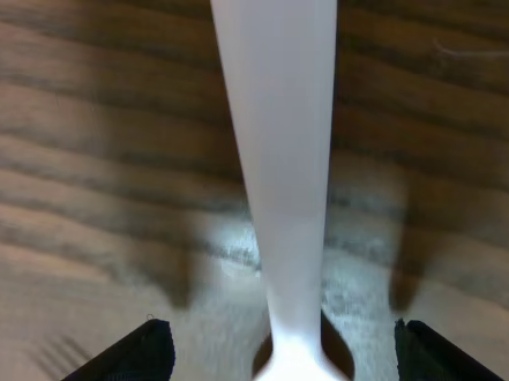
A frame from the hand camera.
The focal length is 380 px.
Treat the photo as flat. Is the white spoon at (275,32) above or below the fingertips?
Above.
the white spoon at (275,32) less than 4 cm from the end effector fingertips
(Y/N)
N.
